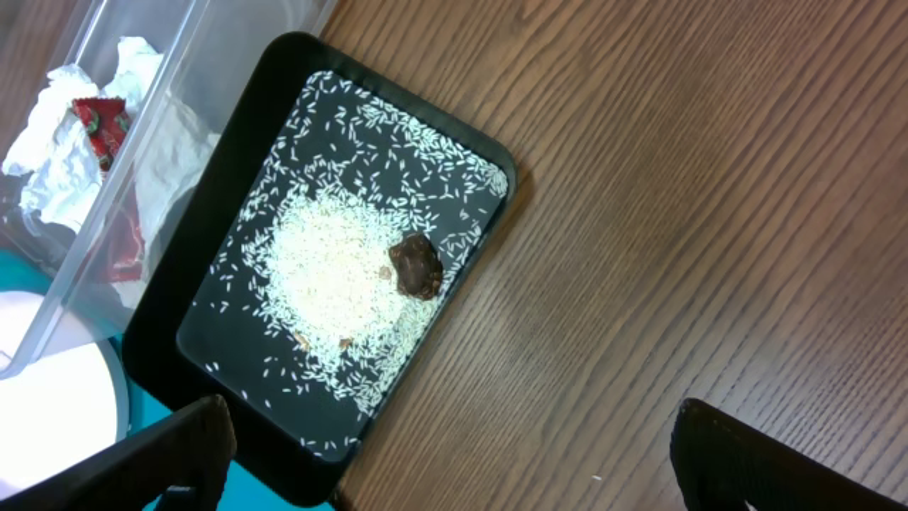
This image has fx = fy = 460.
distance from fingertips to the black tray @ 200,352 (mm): 332
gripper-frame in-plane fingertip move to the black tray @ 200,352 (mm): 197 to the left and 149 down
